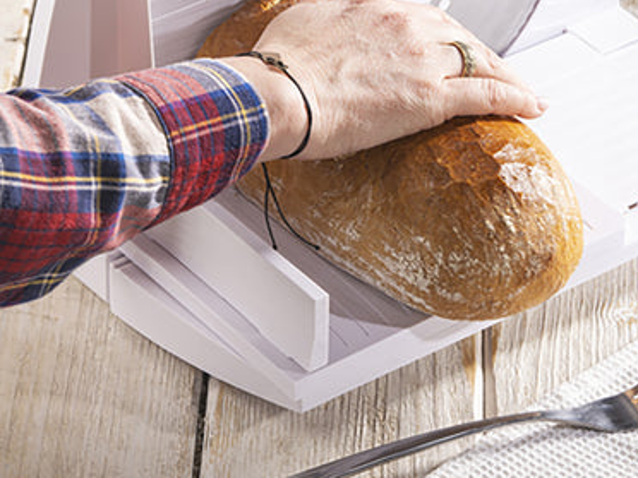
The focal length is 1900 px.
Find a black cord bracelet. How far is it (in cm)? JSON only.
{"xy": [292, 79], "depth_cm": 104.4}
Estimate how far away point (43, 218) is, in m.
0.94
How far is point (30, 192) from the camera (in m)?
0.94
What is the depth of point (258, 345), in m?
1.09
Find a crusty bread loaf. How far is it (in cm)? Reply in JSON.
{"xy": [427, 206], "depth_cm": 106.5}
